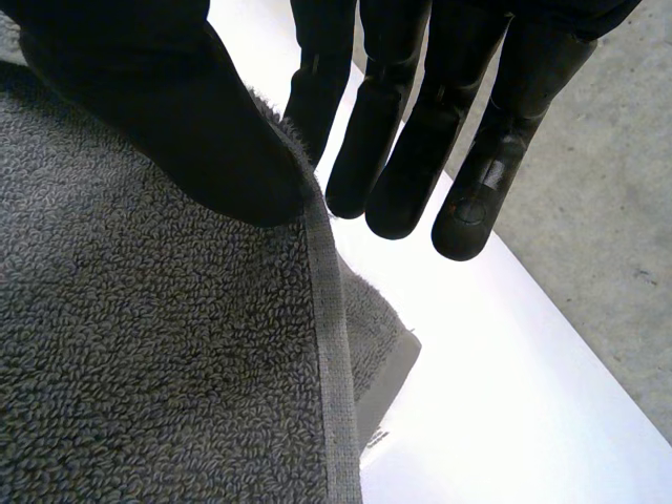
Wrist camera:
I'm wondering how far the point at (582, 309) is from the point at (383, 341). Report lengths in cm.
About 44.2 centimetres
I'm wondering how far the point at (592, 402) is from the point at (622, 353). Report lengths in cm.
About 12.0 centimetres
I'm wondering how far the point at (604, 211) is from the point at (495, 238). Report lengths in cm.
About 13.5 centimetres
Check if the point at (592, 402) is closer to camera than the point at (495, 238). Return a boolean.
True
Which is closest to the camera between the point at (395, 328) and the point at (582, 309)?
The point at (395, 328)
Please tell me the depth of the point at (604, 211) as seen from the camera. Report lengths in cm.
About 52.0 centimetres
